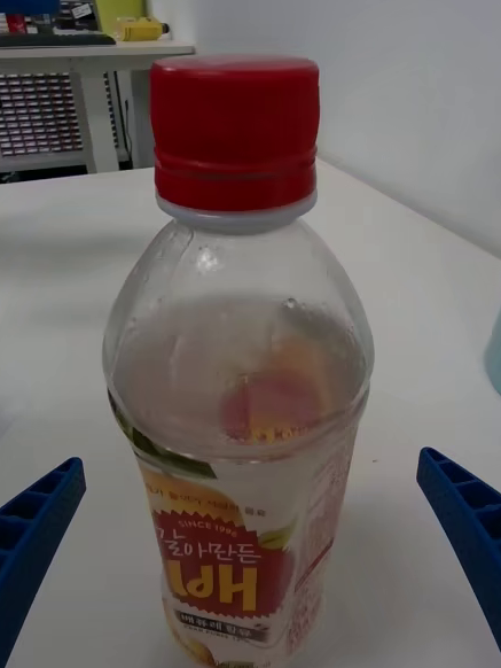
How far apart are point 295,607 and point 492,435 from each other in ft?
0.62

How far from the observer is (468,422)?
0.948ft

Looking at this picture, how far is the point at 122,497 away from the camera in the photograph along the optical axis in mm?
243

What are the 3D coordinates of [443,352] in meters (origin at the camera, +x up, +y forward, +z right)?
(-0.015, 0.348, 0.149)

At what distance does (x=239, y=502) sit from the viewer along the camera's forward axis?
105 millimetres

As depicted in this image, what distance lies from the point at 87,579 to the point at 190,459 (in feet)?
0.51

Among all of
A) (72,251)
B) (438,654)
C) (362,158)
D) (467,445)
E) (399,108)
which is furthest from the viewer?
(362,158)

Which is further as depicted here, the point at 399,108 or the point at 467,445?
the point at 399,108

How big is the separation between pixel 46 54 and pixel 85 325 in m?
1.16

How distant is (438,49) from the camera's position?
1.682 feet

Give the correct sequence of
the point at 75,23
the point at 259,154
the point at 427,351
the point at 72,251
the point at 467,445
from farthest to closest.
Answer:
the point at 75,23, the point at 72,251, the point at 427,351, the point at 467,445, the point at 259,154

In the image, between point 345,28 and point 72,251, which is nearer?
point 72,251

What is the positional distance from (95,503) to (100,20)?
2064 millimetres

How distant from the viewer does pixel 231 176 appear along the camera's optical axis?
8.3cm

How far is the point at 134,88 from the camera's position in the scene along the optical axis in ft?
7.45

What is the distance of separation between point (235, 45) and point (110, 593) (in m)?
1.16

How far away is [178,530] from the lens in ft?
0.39

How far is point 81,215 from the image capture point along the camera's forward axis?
568 mm

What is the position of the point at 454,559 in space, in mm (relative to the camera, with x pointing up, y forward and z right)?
(-110, 217, 100)

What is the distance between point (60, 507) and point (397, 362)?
271 mm

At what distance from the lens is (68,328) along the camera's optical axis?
1.214ft

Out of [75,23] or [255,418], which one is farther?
[75,23]

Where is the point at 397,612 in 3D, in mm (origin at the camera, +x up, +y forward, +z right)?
(-124, 197, 65)
